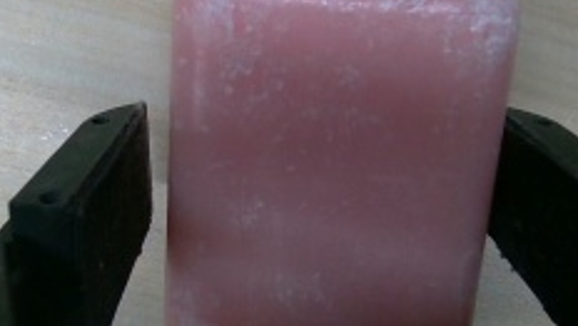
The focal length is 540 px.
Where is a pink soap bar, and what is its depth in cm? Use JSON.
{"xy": [345, 55], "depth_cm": 7.0}
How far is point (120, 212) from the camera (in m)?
0.079
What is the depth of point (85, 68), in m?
0.112
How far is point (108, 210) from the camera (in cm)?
7.4
